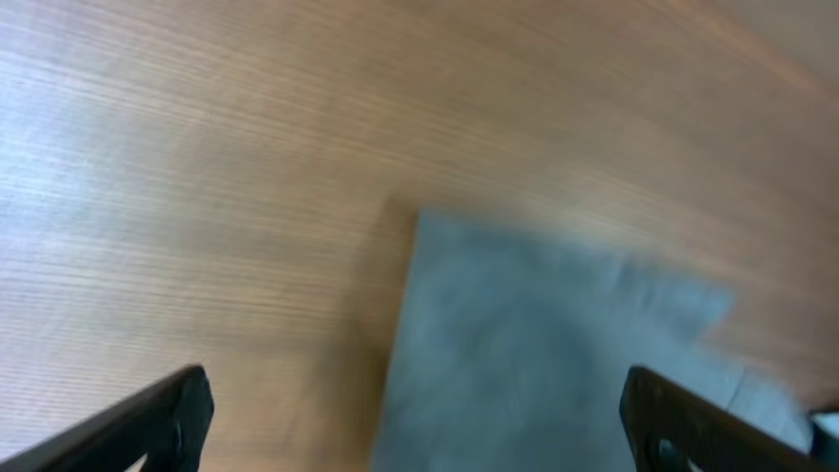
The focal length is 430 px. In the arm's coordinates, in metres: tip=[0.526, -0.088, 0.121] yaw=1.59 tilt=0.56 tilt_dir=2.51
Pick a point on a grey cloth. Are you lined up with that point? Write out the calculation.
Grey cloth: at (534, 314)
Spot straight below the gripper: (328, 296)
Error right in the picture ≈ 0.126 m
Error up in the picture ≈ -0.017 m
Picture right, in the arm's axes = (cos(yaw), sin(yaw)) = (cos(1.59), sin(1.59)) = (-0.019, 1.000)
Picture up, in the arm's axes = (-sin(yaw), cos(yaw)) = (-1.000, -0.019)
Move = error right × picture right + error up × picture up = 0.126 × (-0.019, 1.000) + (-0.017) × (-1.000, -0.019) = (0.015, 0.126) m
New position = tip + move = (0.526, -0.088) + (0.015, 0.126) = (0.541, 0.038) m
Length of the move = √(0.015² + 0.126²) = 0.127 m
Lined up (within 0.02 m)? 0.127 ≥ 0.02, so no
